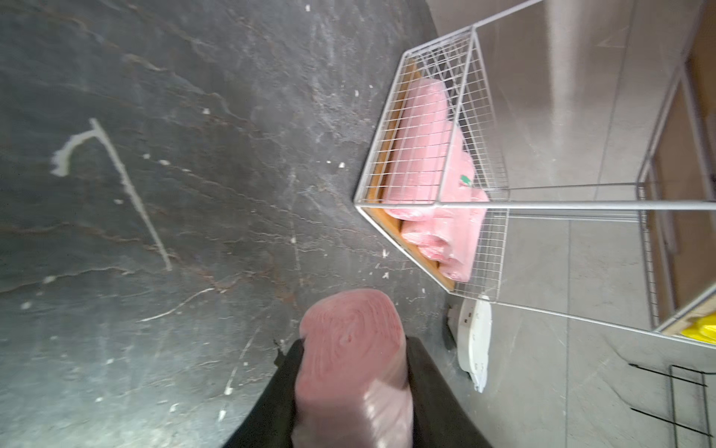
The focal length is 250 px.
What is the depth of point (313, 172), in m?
0.201
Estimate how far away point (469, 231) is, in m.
0.356
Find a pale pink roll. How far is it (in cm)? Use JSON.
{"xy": [416, 164], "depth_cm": 23.1}
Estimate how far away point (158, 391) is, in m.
0.125
